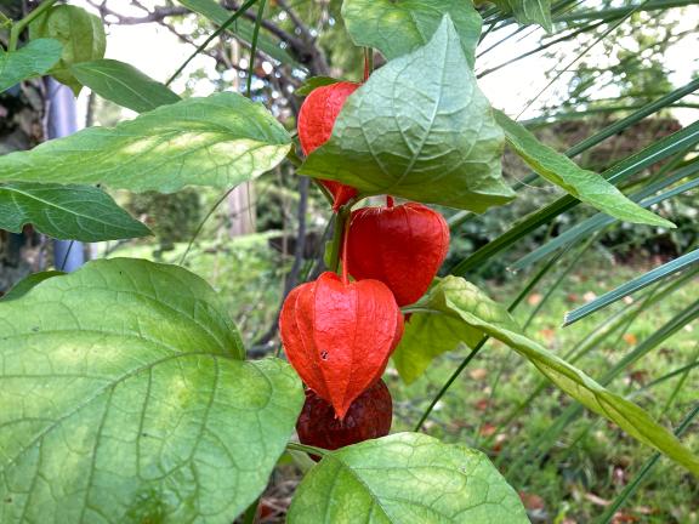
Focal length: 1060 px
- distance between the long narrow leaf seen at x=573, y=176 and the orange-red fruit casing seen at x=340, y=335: 4.3 inches
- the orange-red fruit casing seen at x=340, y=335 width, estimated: 1.9 inches
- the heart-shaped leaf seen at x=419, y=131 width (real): 2.7 inches
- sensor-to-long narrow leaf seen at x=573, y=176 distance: 16.0 inches
